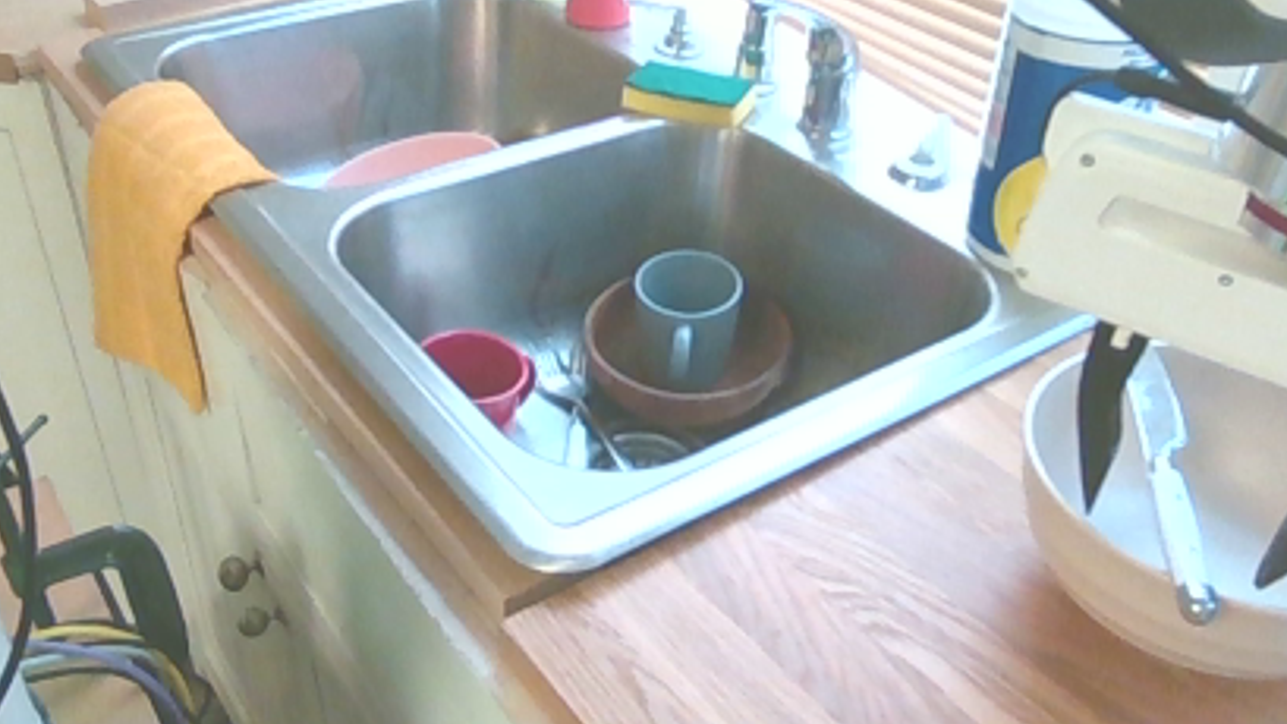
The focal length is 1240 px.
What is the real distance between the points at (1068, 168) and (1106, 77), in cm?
3.5
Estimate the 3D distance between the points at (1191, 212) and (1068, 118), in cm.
5.7
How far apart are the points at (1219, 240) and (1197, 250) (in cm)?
0.8
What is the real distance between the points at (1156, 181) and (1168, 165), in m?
0.007
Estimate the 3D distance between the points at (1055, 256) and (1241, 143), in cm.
8.2
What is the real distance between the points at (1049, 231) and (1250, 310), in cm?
7.5
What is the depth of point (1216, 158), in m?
0.44
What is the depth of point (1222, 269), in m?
0.45
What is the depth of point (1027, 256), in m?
0.49
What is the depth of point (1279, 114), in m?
0.40
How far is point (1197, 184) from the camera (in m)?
0.44
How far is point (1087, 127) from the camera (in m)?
0.46
